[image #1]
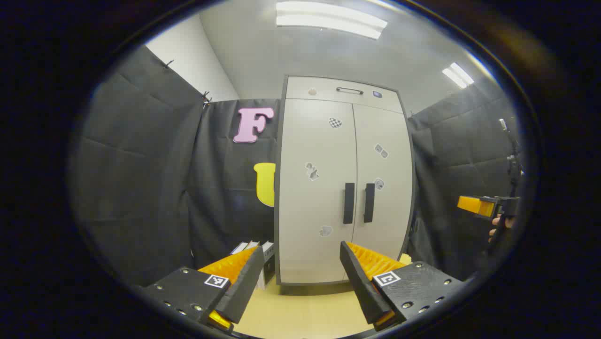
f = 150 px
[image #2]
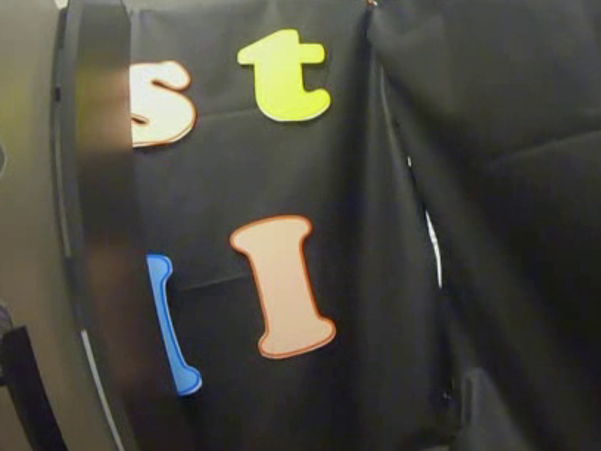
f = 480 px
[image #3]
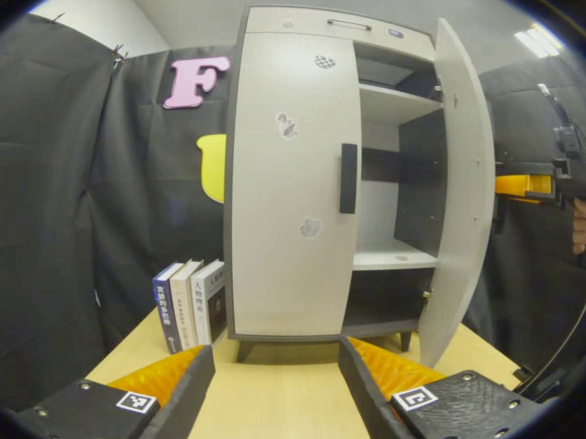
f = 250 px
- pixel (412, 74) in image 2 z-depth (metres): 0.949
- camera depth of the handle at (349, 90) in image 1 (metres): 0.531
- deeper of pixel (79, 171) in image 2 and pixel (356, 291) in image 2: pixel (356, 291) in image 2
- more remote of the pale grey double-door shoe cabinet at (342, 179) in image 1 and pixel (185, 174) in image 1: pixel (185, 174) in image 1
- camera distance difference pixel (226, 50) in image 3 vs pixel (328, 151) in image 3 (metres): 0.419
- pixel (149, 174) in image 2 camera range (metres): 0.972
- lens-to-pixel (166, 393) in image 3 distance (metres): 0.078
